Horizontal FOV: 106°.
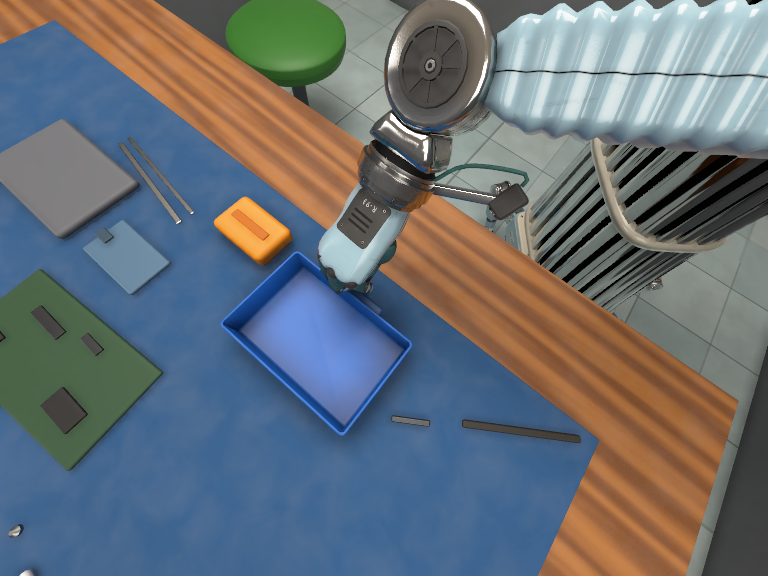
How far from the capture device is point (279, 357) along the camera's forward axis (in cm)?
34.8

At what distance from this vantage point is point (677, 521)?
0.321m

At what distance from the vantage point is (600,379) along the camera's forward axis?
0.370m

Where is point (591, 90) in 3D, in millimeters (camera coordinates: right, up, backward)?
(106, 101, -147)

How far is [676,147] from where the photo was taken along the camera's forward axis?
0.524 feet

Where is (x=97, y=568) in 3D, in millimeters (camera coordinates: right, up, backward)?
(-272, -266, -275)

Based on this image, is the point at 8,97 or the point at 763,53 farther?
the point at 8,97

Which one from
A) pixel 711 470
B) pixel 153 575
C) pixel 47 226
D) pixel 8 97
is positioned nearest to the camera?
pixel 153 575

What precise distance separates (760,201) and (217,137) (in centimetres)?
91.0

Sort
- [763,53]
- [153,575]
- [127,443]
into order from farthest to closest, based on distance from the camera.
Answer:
[127,443]
[153,575]
[763,53]

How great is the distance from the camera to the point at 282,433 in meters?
0.323

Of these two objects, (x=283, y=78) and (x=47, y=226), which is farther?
(x=283, y=78)

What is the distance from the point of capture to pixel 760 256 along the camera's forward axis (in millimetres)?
1356

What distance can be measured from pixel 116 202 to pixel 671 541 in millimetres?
796

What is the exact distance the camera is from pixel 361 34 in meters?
1.721

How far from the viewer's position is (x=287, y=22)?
1019 mm

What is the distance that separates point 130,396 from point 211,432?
0.099 m

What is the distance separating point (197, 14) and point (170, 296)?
59.61 inches

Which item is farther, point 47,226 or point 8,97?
point 8,97

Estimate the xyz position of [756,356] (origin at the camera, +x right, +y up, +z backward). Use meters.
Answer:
(1.522, -0.280, -1.184)

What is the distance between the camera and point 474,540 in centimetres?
30.1

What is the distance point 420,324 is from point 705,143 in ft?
0.936

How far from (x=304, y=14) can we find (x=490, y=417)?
139.4 centimetres
